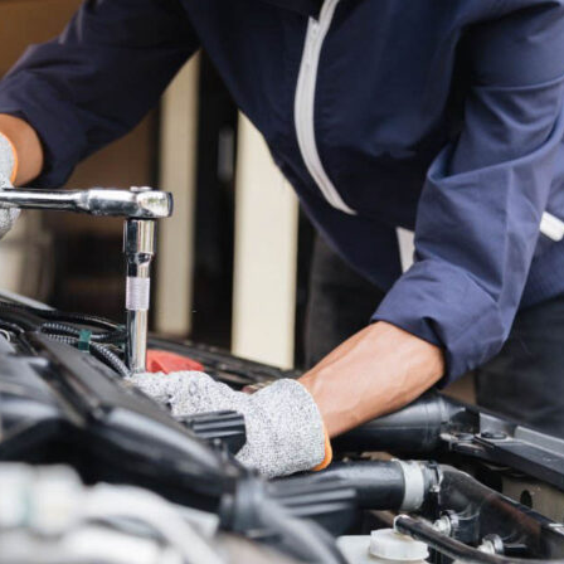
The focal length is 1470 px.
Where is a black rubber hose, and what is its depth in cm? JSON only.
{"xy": [355, 482], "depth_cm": 124.9}
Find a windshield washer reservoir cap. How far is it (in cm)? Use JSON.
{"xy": [395, 547], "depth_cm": 118.9}
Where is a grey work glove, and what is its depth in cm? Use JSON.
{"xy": [262, 412], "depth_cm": 125.7}
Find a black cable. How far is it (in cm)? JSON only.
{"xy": [50, 314], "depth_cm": 153.2}
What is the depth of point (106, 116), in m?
1.93
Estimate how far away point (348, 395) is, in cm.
136.9
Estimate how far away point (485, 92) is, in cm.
150.6
